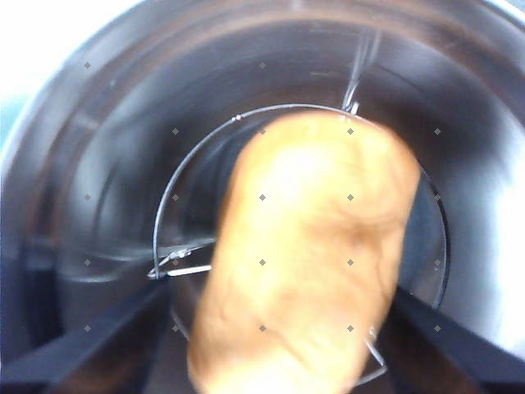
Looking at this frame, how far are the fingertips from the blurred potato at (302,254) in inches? 1.4 inches
